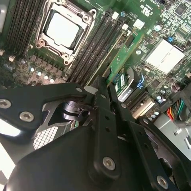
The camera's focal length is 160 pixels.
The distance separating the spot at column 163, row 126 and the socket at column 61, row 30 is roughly 245 mm.
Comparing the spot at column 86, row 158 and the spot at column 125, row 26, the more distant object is the spot at column 125, row 26.
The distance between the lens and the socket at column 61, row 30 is 245 mm.
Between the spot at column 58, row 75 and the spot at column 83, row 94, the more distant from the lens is the spot at column 58, row 75.
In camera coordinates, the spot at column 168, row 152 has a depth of 101 mm.
